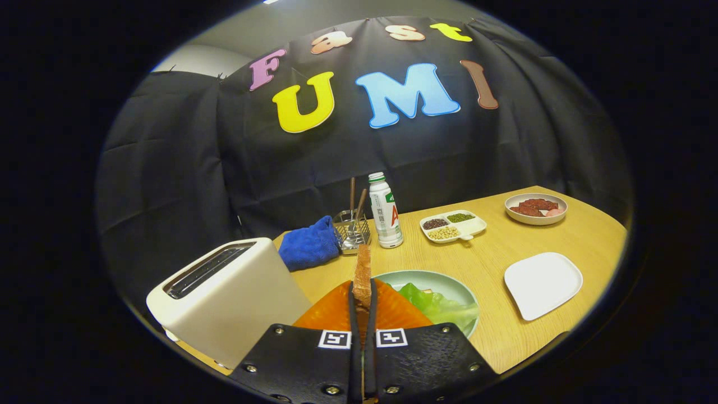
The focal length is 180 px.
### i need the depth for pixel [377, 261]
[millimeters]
398 millimeters

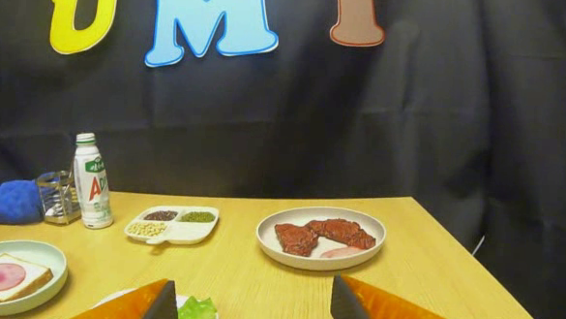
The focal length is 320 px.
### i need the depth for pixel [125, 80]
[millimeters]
711 millimeters

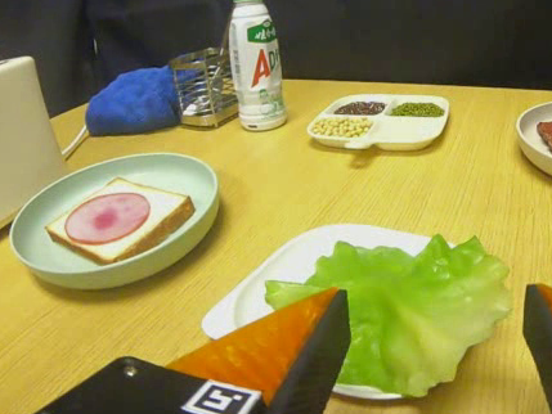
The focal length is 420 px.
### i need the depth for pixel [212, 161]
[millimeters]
471 millimeters

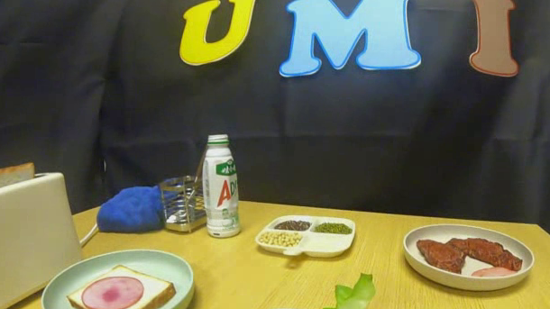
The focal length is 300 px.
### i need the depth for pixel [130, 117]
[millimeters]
1073 millimeters

